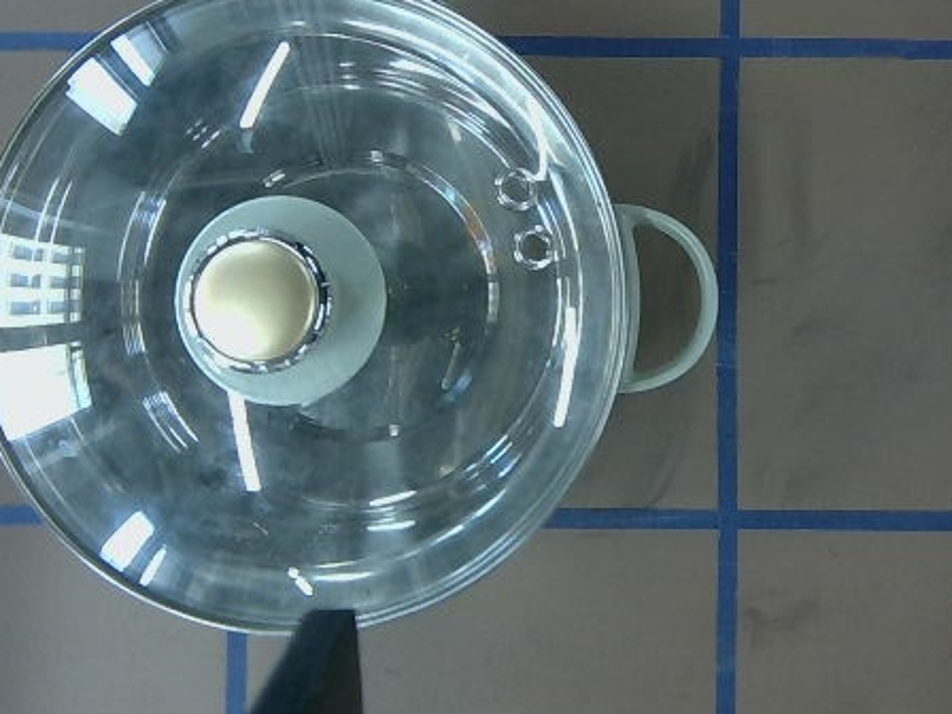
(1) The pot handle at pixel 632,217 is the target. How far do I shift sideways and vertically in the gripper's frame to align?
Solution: right: 0.9 centimetres / up: 5.3 centimetres
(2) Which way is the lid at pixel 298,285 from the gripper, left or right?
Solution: left
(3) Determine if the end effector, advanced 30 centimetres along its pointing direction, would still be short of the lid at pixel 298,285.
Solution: no
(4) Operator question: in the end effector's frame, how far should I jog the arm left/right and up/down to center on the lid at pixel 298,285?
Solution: left: 10.0 centimetres / up: 3.7 centimetres
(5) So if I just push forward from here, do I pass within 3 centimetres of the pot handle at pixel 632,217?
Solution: no
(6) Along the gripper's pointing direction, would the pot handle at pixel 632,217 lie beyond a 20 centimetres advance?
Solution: yes
